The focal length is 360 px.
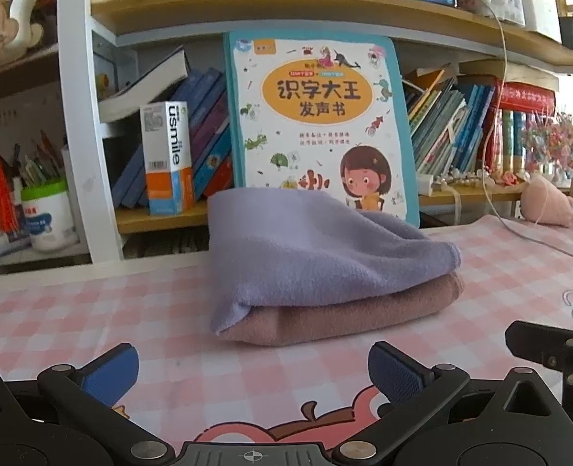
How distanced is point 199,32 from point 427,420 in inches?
21.27

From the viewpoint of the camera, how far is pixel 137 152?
1.496 feet

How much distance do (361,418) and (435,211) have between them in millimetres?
394

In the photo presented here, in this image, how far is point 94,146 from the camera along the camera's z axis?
1.196 ft

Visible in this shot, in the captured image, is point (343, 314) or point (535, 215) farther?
point (535, 215)

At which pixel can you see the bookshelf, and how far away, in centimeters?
(301, 10), 41.8 centimeters

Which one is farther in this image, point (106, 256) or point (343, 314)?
point (106, 256)

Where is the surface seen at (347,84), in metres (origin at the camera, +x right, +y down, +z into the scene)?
(0.082, -0.196, 0.439)

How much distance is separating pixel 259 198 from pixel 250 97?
141mm

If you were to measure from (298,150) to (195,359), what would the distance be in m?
0.286

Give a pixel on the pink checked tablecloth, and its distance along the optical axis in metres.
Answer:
(62, 311), 0.286 metres

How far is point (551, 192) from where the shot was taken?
0.454m

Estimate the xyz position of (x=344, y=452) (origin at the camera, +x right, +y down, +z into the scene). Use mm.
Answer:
(12, 41, 58)

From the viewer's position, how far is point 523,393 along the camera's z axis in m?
0.076

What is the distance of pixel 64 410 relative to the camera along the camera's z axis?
6.5cm

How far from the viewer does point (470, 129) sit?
54.6 centimetres

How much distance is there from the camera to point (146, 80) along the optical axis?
39.3 centimetres

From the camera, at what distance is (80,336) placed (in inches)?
9.82
